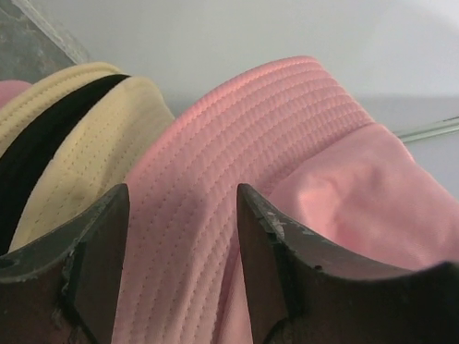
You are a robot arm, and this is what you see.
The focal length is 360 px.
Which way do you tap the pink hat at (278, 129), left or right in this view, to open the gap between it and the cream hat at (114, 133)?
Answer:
Right
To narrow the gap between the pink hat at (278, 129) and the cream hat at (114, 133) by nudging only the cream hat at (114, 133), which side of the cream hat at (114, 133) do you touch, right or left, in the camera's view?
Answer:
Left
